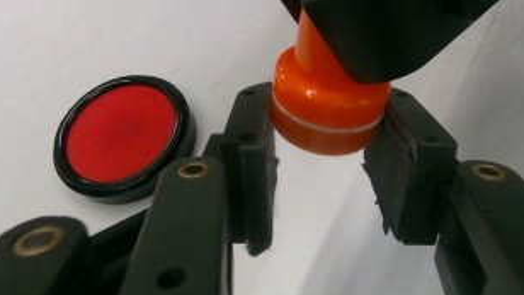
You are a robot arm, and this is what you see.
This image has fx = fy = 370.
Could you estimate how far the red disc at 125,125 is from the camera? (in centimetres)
Approximately 18.3 cm
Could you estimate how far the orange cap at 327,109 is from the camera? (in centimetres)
Approximately 7.5 cm
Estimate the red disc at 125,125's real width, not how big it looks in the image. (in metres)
Approximately 0.055 m
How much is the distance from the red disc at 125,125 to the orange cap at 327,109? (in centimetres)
Approximately 14.1 cm
